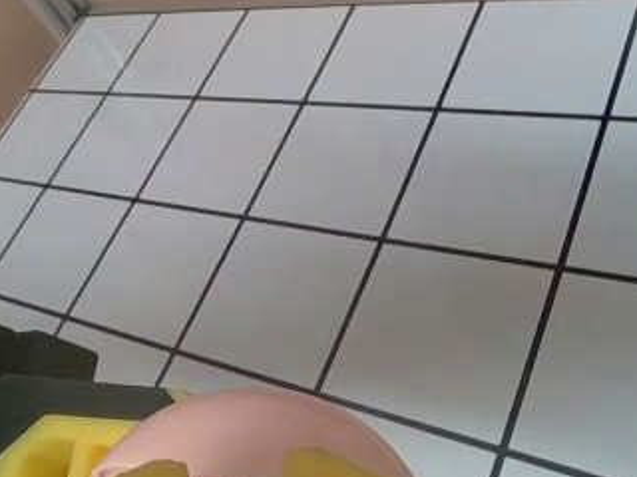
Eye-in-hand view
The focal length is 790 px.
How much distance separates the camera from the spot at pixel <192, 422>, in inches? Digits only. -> 4.1
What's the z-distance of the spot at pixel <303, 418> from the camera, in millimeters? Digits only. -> 103
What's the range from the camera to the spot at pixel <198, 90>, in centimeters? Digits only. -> 61.4
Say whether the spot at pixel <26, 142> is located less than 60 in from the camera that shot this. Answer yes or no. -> Yes
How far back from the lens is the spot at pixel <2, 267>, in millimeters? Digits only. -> 579
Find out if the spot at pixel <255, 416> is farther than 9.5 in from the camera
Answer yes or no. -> No
